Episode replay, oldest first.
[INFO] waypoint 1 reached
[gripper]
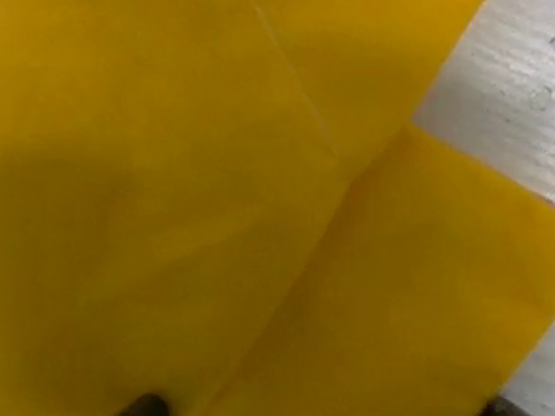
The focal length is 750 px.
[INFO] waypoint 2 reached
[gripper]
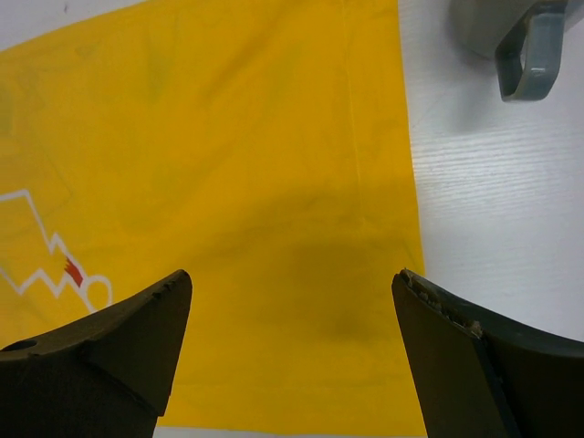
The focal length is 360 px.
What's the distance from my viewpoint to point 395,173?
About 10.6 in
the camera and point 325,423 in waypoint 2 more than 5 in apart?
Yes
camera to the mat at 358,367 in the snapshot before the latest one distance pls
About 5.4 in
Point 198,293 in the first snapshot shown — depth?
About 5.5 in
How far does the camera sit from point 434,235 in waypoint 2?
About 10.6 in
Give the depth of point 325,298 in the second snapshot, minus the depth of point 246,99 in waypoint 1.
6.4 in
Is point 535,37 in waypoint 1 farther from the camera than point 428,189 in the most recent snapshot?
No
